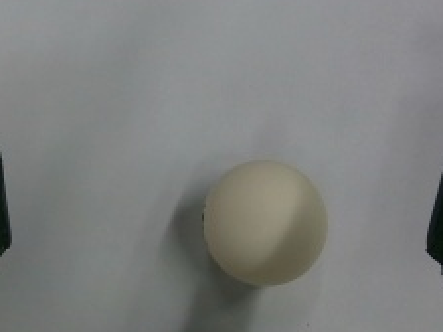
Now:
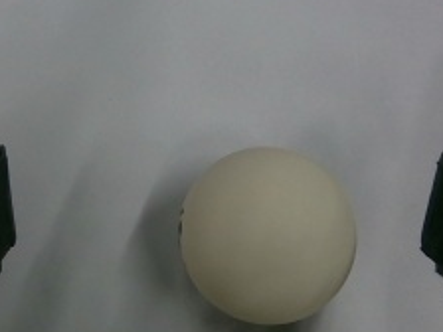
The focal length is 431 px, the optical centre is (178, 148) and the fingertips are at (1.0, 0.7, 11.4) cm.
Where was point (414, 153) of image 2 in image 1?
[385, 167]
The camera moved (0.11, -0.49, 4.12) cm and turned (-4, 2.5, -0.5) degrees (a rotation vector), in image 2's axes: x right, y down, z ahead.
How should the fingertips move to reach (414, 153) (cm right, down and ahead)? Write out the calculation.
Match in image 1: (385, 167)
Lens distortion: small
Corrected for the turn = (385, 167) rotated by (4, -2.5, 0.5) degrees = (362, 139)
Disparity in x = 362 - 414 = -52 px
Pixels from centre = 362 - 178 = 184 px
Depth = (focal length × move right - pixels from centre × move ahead) / disparity = (431 × 0.11 - 184 × 4.12) / (-52) = (47.41 - 758.08) / (-52) = -710.67 / (-52) = 13.7 cm
Right of the camera = (x - centre x) × depth / focal length = (414 - 178) × 13.7 / 431 = 7.5 cm
Down from the camera = (y - centre y) × depth / focal length = (153 - 148) × 13.7 / 431 = 0.2 cm
From the fingertips = (right, down, depth) - fingertips = (7.5, 0.2, 13.7) - (1.0, 0.7, 11.4) = (6.5, -0.5, 2.3) cm
Between the fingers? no
